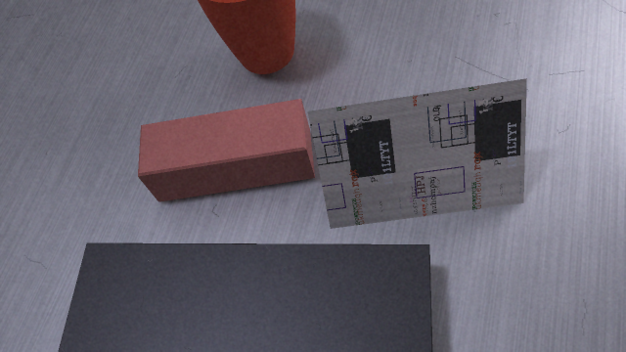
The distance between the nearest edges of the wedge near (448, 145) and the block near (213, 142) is 5 mm.
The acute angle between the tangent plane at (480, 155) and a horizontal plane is 63°.
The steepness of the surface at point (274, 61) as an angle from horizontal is 78°.
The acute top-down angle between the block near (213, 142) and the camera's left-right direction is 5°.
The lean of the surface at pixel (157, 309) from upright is 90°.
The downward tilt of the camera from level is 60°.
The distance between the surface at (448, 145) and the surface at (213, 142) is 113 mm.
